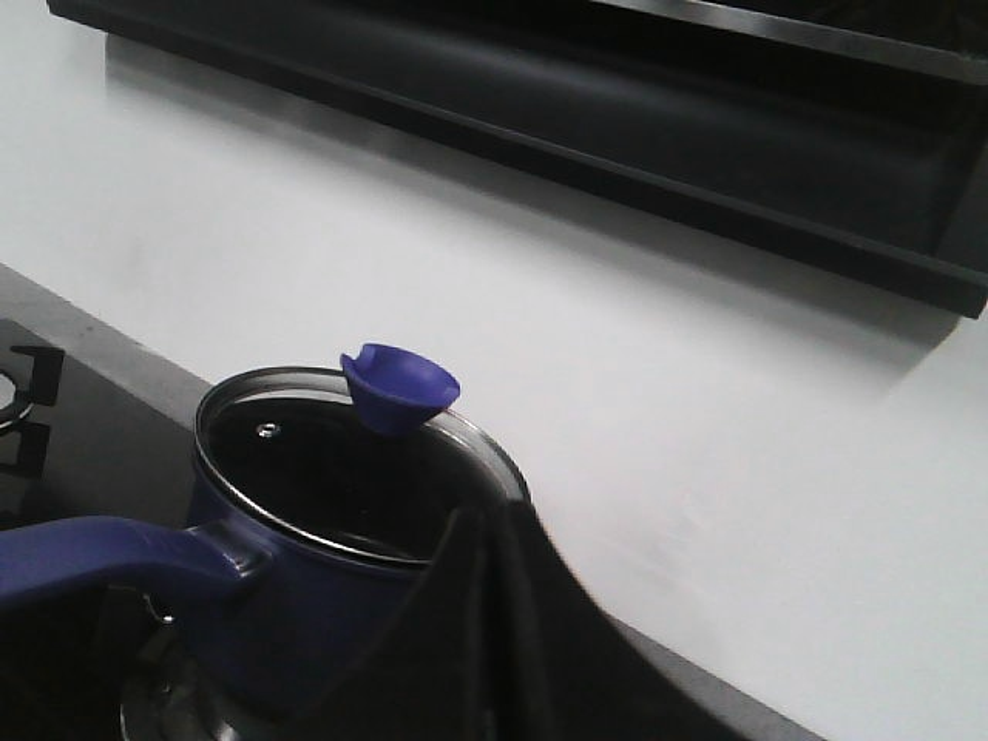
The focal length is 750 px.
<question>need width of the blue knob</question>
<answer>roughly 5.0 cm</answer>
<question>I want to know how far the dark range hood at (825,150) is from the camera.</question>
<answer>Its depth is about 47.9 cm.</answer>
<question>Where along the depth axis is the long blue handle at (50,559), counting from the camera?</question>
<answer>About 23.2 cm.</answer>
